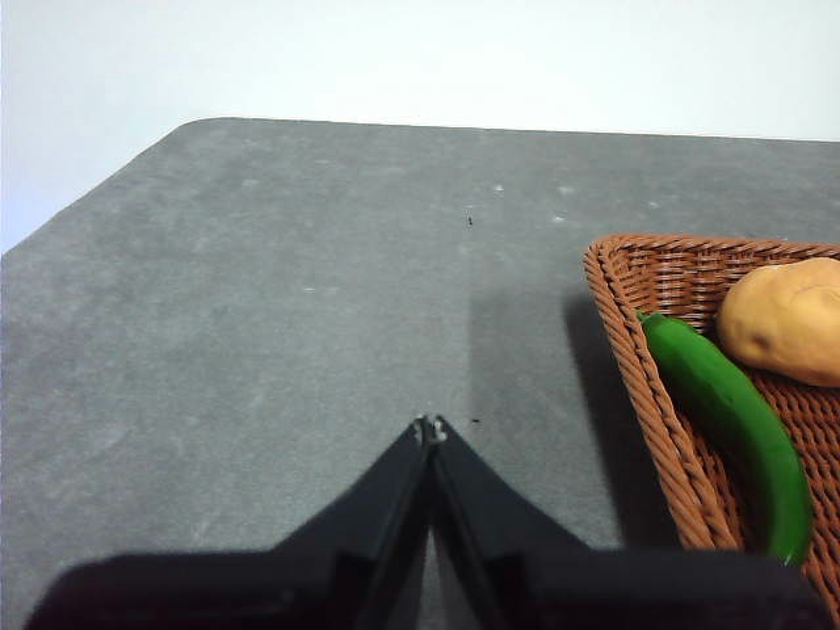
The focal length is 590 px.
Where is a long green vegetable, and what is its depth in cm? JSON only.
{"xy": [729, 420], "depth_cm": 26.1}
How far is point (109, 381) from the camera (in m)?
0.32
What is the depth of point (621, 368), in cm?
25.2
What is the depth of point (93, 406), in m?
0.31
